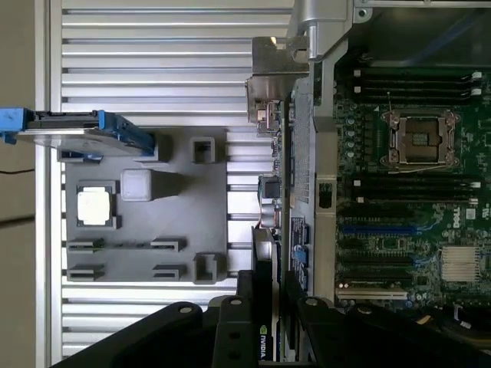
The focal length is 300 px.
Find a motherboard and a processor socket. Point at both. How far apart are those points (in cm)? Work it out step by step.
Motherboard: at (413, 245), depth ~ 38.6 cm
Processor socket: at (422, 136), depth ~ 38.0 cm
Gap in the image plane ~ 14.0 cm
Depth gap = 38.6 - 38.0 = 0.6 cm
Total distance = sqrt(gap in the image plane**2 + depth gap**2) = sqrt(14.0**2 + 0.6**2) = 14.0 cm
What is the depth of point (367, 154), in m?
0.376
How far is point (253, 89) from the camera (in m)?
0.152
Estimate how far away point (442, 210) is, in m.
0.385
